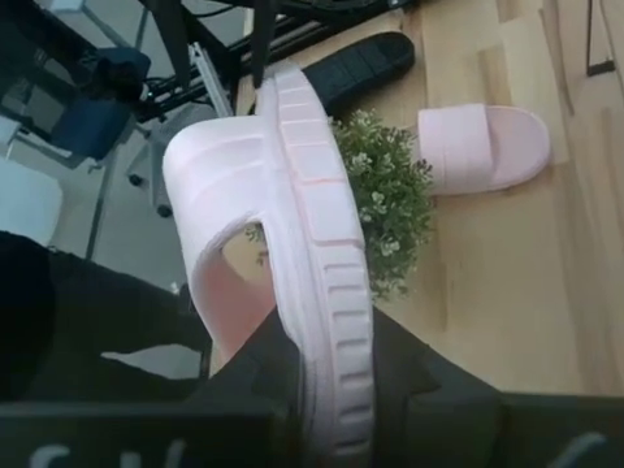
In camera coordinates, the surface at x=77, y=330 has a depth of thirty-one inches.
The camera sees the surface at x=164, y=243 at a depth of eighty-two inches.
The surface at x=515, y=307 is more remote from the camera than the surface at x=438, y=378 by fourteen inches.
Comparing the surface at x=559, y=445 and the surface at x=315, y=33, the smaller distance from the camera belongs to the surface at x=559, y=445.
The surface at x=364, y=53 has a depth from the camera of twenty-three inches.
